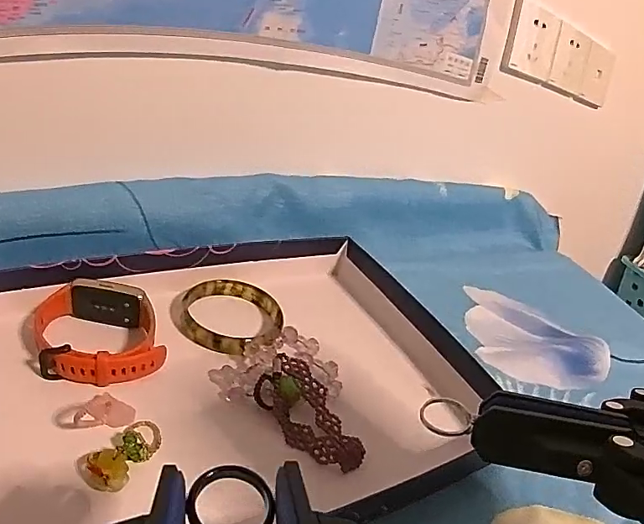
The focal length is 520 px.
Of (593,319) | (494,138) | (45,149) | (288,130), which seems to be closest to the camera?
(45,149)

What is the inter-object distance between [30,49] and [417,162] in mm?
363

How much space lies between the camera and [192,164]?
0.376m

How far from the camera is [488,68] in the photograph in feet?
1.628

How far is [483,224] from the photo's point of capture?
0.570 m

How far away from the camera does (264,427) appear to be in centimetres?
24.0

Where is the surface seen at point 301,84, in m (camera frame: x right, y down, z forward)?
(-0.012, -0.141, 0.395)

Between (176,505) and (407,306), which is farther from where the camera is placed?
(407,306)

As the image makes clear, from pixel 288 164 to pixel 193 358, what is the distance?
0.211m

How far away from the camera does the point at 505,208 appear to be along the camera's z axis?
595mm

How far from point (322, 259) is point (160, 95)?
162 mm

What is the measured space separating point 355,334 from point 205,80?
0.205m

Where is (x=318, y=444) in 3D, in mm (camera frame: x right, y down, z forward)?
(0, 87, 238)

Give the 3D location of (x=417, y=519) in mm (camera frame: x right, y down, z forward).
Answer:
(48, 116, 217)

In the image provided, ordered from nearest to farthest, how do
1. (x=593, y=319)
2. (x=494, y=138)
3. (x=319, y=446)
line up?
(x=319, y=446)
(x=593, y=319)
(x=494, y=138)

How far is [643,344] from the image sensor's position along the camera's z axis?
1.459ft

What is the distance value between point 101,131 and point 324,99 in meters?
0.180

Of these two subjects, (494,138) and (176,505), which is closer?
(176,505)

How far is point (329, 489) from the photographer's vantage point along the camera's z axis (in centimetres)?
22.0

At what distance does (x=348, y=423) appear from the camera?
258mm

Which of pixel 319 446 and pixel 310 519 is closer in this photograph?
pixel 310 519

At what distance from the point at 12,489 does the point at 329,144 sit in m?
0.358

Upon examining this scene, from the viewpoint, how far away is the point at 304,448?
235 mm
